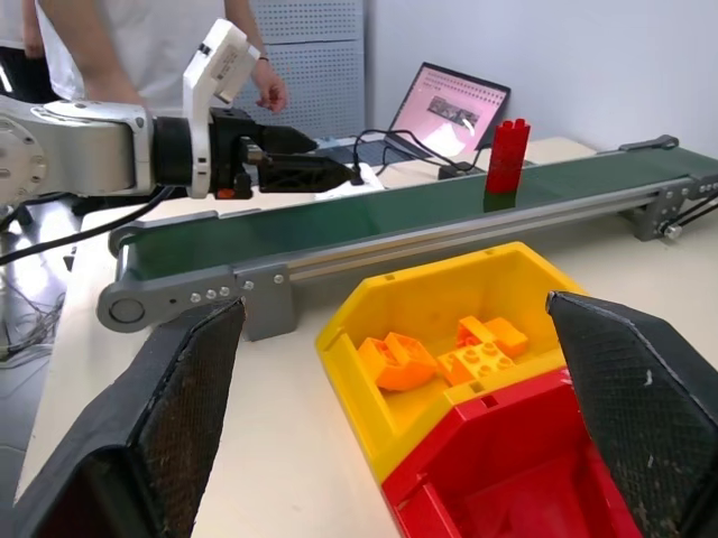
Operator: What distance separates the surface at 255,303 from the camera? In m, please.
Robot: 0.355 m
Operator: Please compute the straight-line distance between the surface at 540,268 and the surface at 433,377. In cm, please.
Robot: 11.9 cm
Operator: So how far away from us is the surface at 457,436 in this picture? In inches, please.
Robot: 8.3 in
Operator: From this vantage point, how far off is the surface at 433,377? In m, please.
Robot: 0.329 m
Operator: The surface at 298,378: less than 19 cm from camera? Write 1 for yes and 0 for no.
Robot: 0
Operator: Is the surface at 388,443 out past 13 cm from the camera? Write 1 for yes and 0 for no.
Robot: 1
